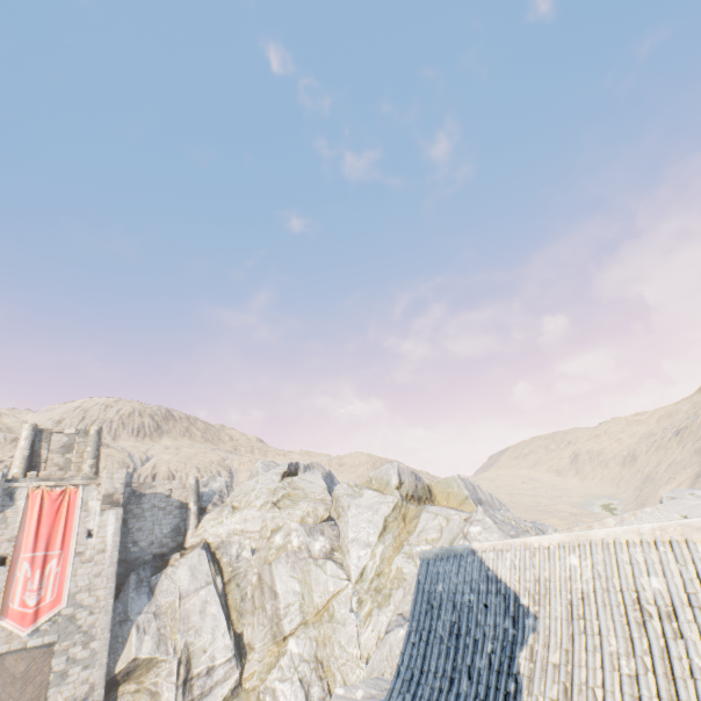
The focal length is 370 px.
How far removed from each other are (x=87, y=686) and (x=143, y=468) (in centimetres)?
4683

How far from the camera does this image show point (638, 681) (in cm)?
465

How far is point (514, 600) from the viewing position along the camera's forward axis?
21.4 feet

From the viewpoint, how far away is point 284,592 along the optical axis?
88.5 ft

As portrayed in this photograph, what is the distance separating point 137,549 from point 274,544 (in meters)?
11.4

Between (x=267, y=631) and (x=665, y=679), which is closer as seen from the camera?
(x=665, y=679)

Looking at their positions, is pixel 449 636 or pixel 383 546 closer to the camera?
pixel 449 636

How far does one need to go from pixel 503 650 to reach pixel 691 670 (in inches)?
102

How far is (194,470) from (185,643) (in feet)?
141

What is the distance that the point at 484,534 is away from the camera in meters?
22.9

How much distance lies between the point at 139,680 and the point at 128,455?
176 feet

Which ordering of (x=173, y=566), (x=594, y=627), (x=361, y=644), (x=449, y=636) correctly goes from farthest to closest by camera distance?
(x=173, y=566)
(x=361, y=644)
(x=449, y=636)
(x=594, y=627)

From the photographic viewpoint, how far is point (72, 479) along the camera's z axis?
27515 mm

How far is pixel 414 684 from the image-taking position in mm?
6621

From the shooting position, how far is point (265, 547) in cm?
3125

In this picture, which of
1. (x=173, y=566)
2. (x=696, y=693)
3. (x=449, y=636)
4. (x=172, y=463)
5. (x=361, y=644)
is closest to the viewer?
(x=696, y=693)

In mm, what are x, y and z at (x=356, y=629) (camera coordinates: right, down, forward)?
(385, 18365, 23713)

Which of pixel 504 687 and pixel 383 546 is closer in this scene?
pixel 504 687

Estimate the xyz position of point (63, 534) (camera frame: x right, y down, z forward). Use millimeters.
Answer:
(-20336, 13202, 25626)

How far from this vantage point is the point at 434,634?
23.3 feet

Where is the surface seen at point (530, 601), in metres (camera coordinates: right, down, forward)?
(3.07, 4.34, 6.27)

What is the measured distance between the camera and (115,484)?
28594 millimetres

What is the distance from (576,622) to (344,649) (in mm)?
23610
